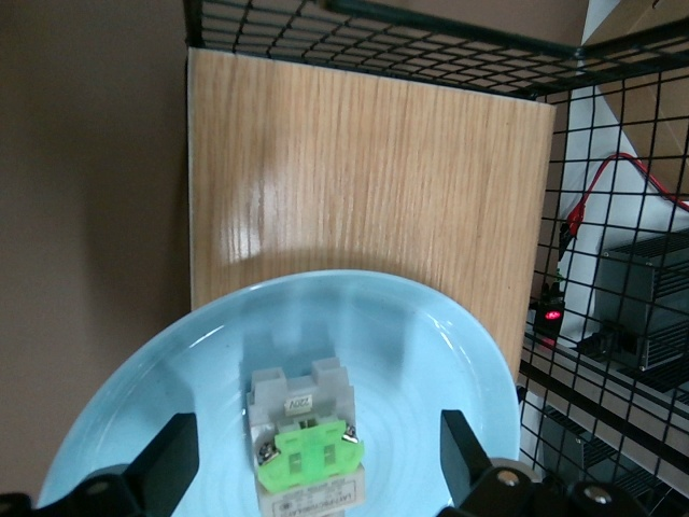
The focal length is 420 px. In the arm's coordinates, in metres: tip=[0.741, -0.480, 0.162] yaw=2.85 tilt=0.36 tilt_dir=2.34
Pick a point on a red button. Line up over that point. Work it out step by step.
Red button: pixel (306, 448)
Where the gripper would land: (321, 420)
Offset right in the picture ≈ -0.010 m
Offset up in the picture ≈ 0.003 m
Picture right, in the arm's axes = (cos(yaw), sin(yaw)) = (cos(2.85), sin(2.85)) = (-0.958, 0.287)
Picture up, in the arm's axes = (-sin(yaw), cos(yaw)) = (-0.287, -0.958)
Move = offset right * picture right + offset up * picture up = -0.010 * (-0.958, 0.287) + 0.003 * (-0.287, -0.958) = (0.009, -0.006) m
Goal = tip + move = (0.741, -0.480) + (0.009, -0.006) = (0.750, -0.486) m
Length of the move = sqrt(0.009^2 + (-0.006)^2) = 0.011 m
Lined up before the move (within 0.02 m)? 0.011 < 0.02, so yes
